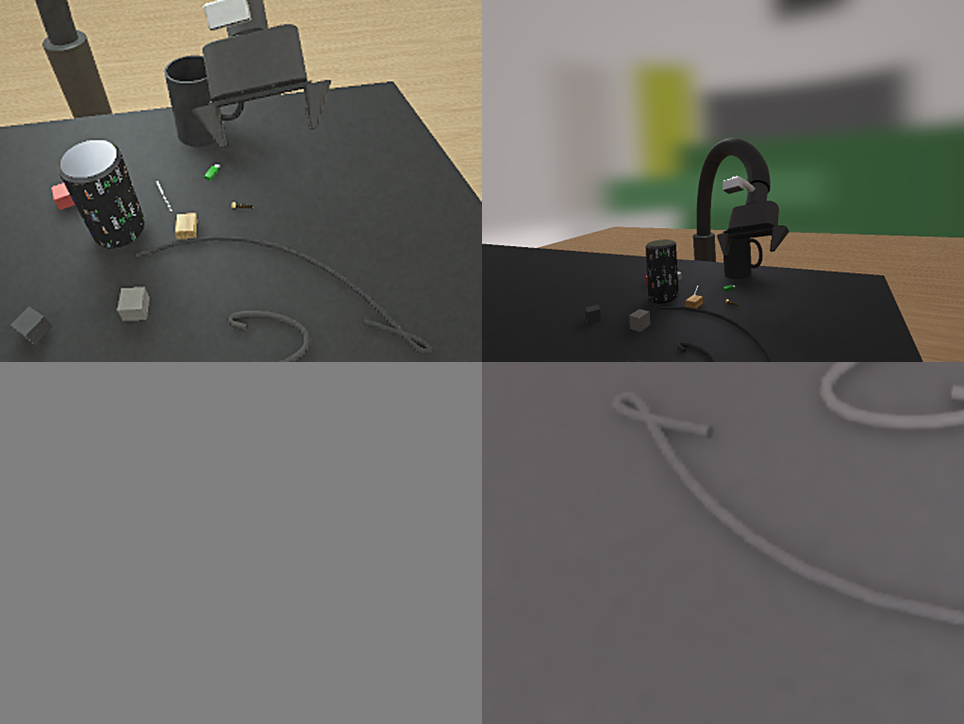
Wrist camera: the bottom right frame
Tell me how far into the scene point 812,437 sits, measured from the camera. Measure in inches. 11.5
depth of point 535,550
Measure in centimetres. 32.5
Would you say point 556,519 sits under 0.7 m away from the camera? Yes.
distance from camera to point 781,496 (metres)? 0.283
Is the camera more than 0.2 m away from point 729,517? Yes.
